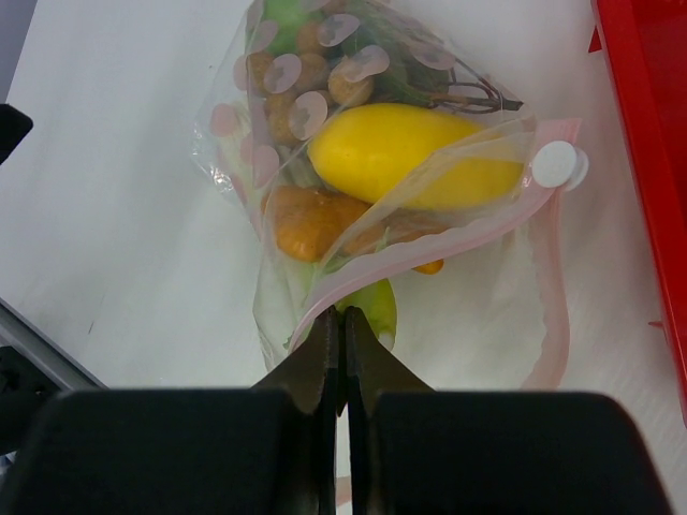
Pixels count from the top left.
depth order point <298, 386> vs point <598, 15> - farther:
Point <598, 15>
point <56, 248> distance from viewpoint:
476 millimeters
sensor-to-point <269, 489> distance:
32 millimeters
point <298, 386> → point <405, 164> length:
146 millimeters
point <409, 278> distance from viewpoint:
311 millimeters
point <405, 164> depth value:
202 millimeters
point <225, 152> camera distance:
329 millimeters
point <409, 278>–point <56, 248> distance:
415 millimeters
